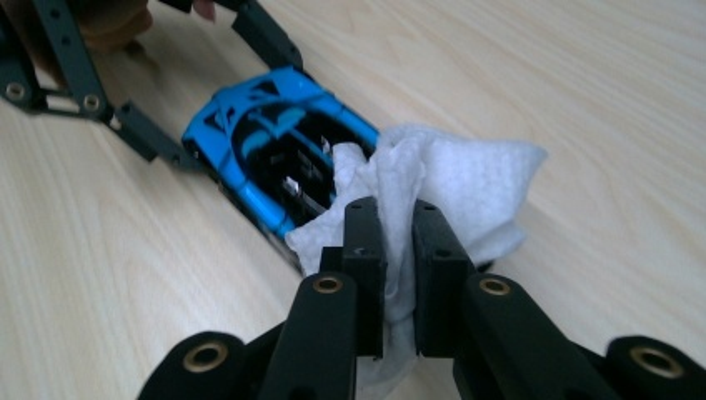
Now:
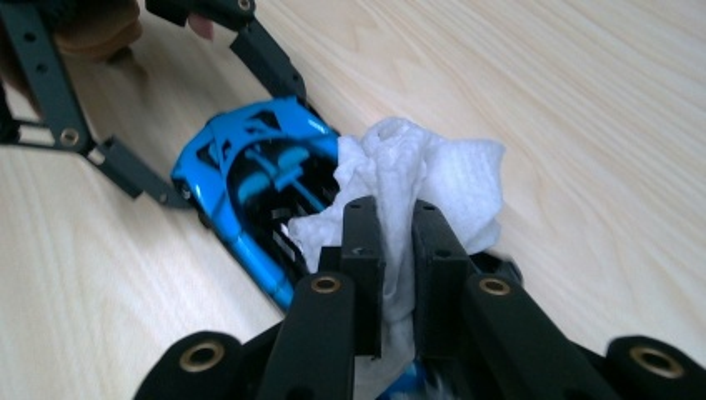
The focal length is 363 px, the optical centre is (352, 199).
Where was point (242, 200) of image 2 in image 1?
[245, 155]
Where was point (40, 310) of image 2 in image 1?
[72, 272]
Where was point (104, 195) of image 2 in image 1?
[124, 172]
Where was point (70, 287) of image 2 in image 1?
[97, 251]
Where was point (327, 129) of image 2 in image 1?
[321, 90]
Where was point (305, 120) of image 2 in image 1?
[302, 85]
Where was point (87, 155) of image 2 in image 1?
[108, 121]
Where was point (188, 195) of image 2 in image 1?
[197, 154]
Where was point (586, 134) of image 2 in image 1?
[576, 88]
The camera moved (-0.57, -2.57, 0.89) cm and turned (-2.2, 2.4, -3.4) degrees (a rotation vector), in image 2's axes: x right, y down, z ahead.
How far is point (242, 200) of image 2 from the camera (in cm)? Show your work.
Same point in image 1: (245, 155)
Lens distortion: small
With the camera's turn undone = (245, 155) rotated by (2.2, -2.4, 3.4) degrees = (231, 133)
Disparity in y = 133 - 200 = -67 px
Pixels from centre = 133 - 199 = -66 px
Depth = (focal length · move down - pixels from centre · move ahead) / disparity = (363 · (-2.57) - (-66) · 0.89) / (-67) = (-932.91 - (-58.74)) / (-67) = -874.17 / (-67) = 13.0 cm
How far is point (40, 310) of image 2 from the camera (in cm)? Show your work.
Same point in image 1: (72, 272)
Lens distortion: small
With the camera's turn undone = (72, 272) rotated by (2.2, -2.4, 3.4) degrees = (45, 242)
Disparity in y = 242 - 310 = -68 px
Pixels from centre = 242 - 199 = 43 px
Depth = (focal length · move down - pixels from centre · move ahead) / disparity = (363 · (-2.57) - 43 · 0.89) / (-68) = (-932.91 - 38.27) / (-68) = -971.18 / (-68) = 14.3 cm
